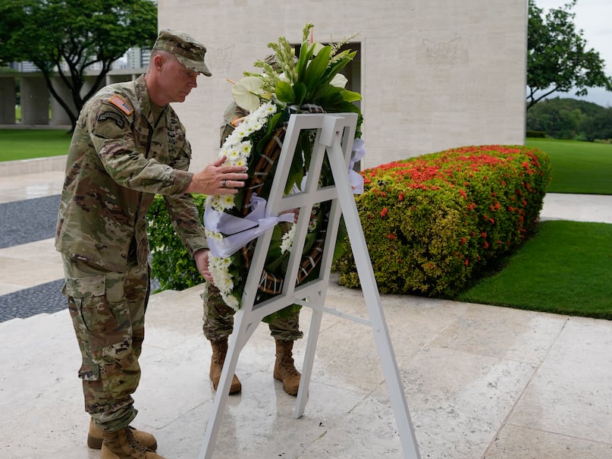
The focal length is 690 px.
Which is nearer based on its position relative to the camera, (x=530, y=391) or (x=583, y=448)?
(x=583, y=448)

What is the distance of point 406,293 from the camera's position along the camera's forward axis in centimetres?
659

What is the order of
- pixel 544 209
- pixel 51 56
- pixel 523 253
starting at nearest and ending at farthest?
pixel 523 253, pixel 544 209, pixel 51 56

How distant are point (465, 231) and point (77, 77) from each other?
3528cm

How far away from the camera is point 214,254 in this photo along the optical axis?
3117mm

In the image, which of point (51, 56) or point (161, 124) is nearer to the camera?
point (161, 124)

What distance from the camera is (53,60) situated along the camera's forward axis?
1427 inches

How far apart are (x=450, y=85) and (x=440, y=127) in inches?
42.9

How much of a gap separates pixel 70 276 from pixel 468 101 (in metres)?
14.8

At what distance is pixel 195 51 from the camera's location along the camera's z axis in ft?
10.5

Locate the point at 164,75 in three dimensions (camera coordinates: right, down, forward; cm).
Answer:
(-65, -72, 323)

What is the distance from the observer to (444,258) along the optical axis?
6.36 meters

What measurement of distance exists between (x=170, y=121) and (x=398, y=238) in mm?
3401

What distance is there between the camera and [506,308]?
20.2ft

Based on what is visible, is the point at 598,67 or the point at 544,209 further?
the point at 598,67

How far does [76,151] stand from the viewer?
330 cm

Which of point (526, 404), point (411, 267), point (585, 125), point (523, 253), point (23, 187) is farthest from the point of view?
point (585, 125)

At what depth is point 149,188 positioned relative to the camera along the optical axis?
2.99m

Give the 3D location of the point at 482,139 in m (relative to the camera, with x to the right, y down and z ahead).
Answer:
(4.32, -2.20, 16.57)

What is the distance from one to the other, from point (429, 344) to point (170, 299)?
8.12 feet

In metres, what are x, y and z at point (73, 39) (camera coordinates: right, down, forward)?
(-11.92, -9.86, 36.24)

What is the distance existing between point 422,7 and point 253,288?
614 inches

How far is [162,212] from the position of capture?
21.7 feet
